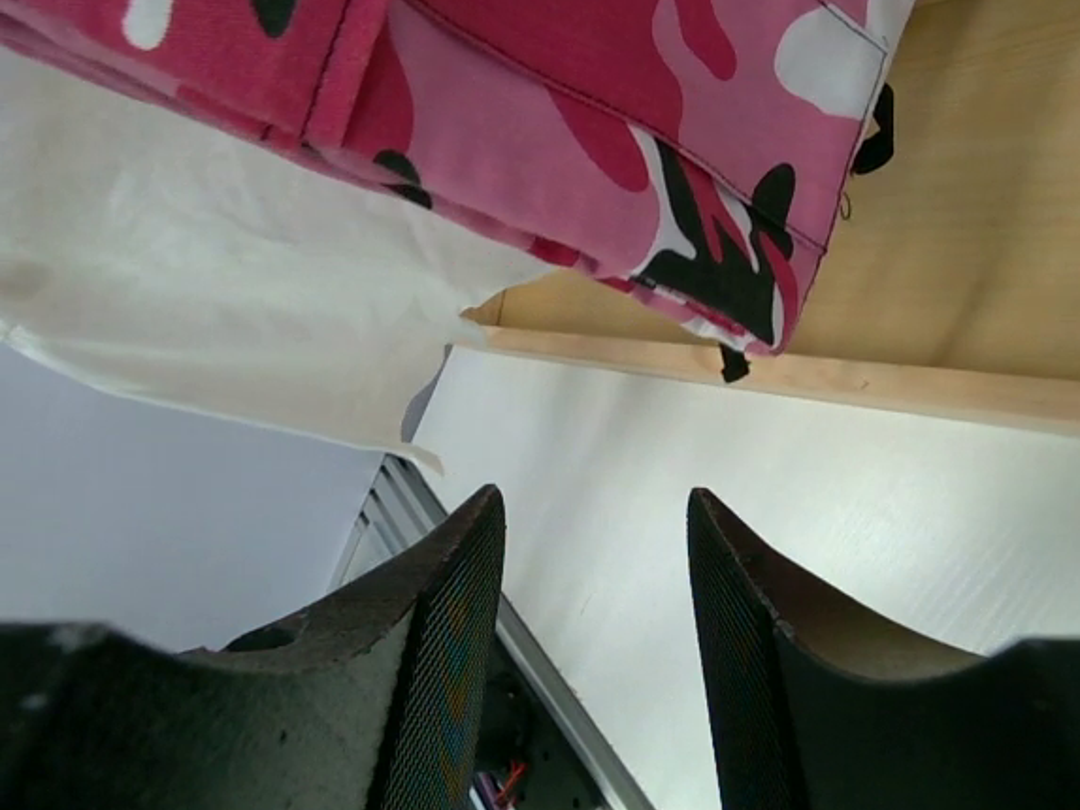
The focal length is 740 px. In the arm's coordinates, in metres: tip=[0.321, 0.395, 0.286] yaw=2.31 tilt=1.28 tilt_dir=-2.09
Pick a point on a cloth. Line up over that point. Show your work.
Cloth: pixel (647, 125)
Where the gripper would land: (1023, 567)
Offset right in the picture ≈ -0.002 m
Offset up in the picture ≈ 0.102 m
Picture right, in the arm's axes = (cos(yaw), sin(yaw)) = (cos(2.31), sin(2.31)) = (-0.674, 0.739)
Picture up, in the arm's axes = (-sin(yaw), cos(yaw)) = (-0.739, -0.674)
Move = offset right × picture right + offset up × picture up = -0.002 × (-0.674, 0.739) + 0.102 × (-0.739, -0.674) = (-0.074, -0.070) m
Goal = tip + move = (0.321, 0.395) + (-0.074, -0.070) = (0.247, 0.325) m
Length of the move = √((-0.074)² + (-0.070)²) = 0.102 m
Lined up before the move (within 0.02 m)? 0.102 ≥ 0.02, so no
